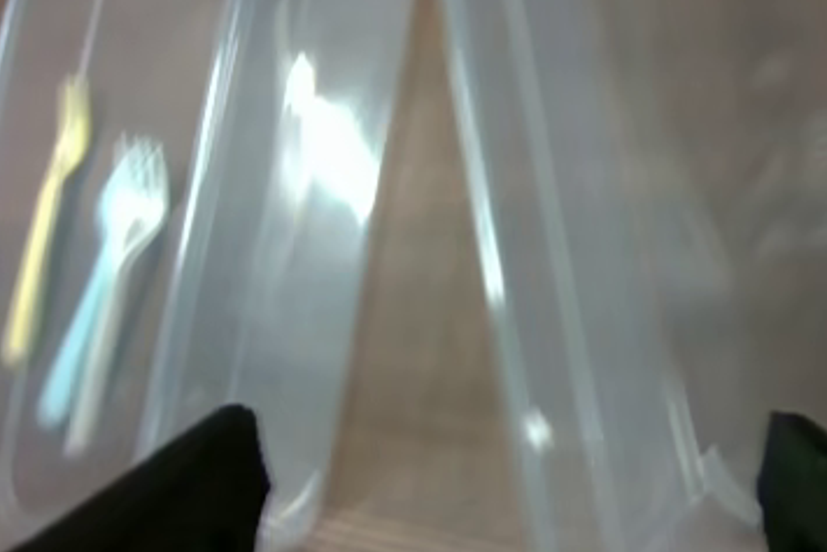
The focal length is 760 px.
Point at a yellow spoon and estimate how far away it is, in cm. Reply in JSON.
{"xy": [75, 126], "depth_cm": 42.8}
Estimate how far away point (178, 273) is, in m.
0.373
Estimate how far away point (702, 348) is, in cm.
25.1
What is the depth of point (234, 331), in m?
0.349
